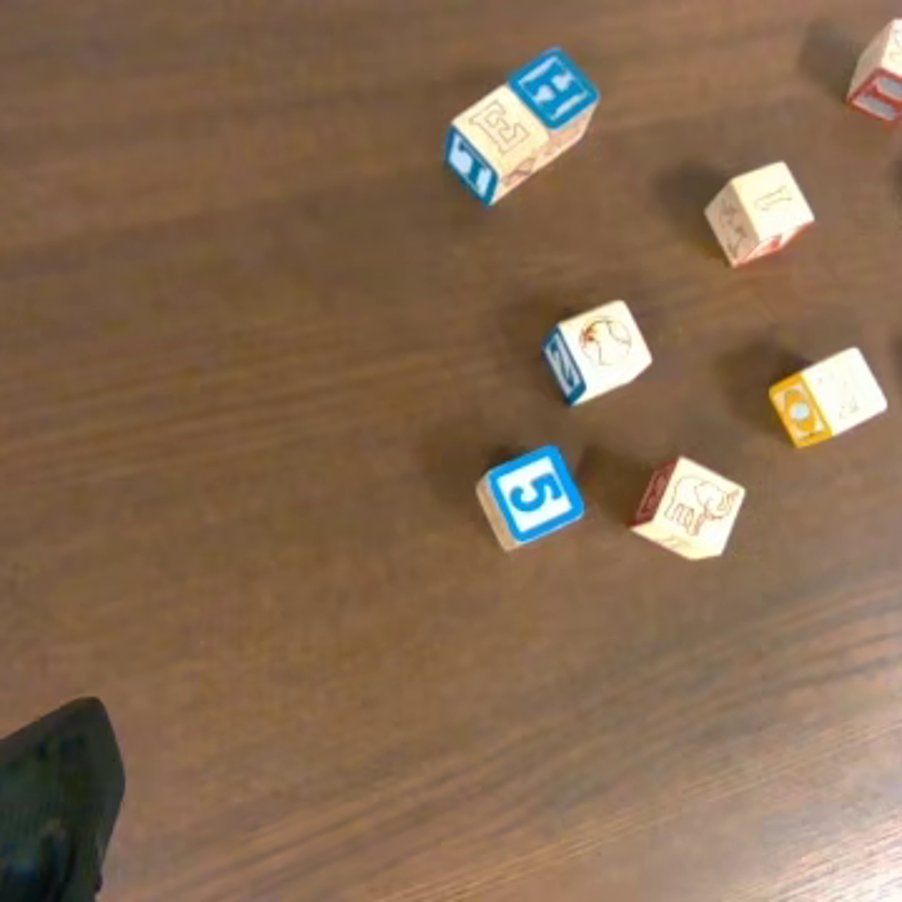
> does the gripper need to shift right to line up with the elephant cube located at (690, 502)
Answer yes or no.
Yes
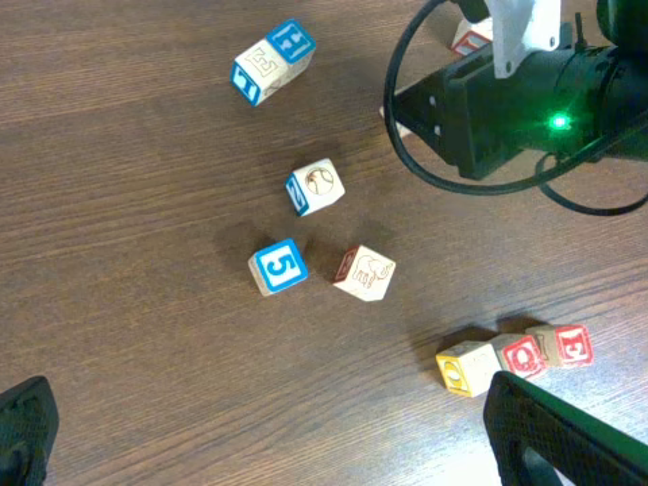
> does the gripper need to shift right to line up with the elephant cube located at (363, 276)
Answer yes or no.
Yes
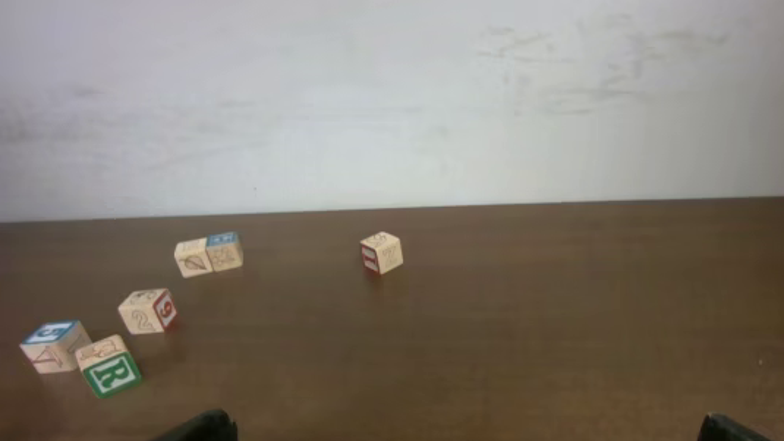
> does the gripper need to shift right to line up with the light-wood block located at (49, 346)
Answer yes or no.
No
